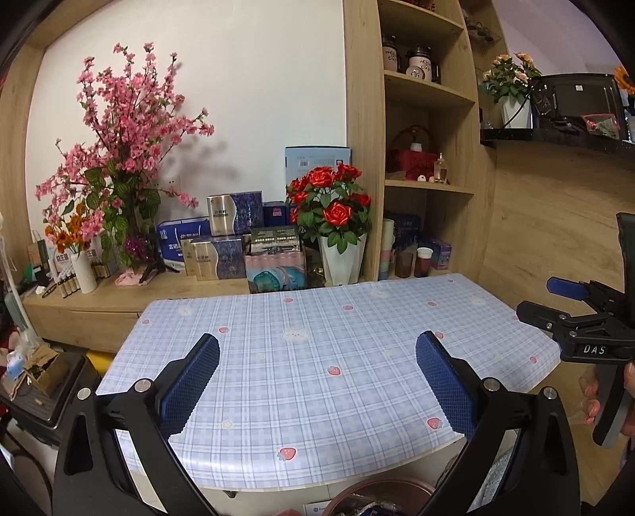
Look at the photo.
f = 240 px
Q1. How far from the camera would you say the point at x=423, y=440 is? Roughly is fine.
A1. 12in

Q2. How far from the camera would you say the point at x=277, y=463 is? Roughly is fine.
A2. 11in

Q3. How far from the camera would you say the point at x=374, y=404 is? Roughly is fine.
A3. 15in

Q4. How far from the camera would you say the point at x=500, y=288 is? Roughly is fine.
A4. 31in

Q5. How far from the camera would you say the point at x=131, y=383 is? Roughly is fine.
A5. 15in

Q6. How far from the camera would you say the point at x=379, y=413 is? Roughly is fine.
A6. 14in

